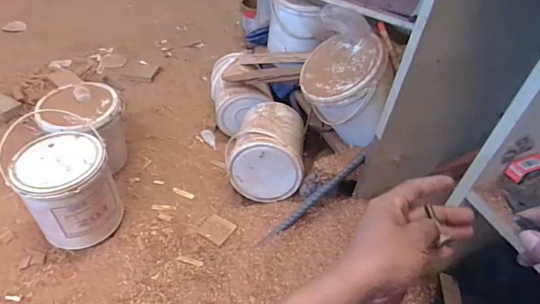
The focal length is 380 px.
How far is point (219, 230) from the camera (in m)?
0.88
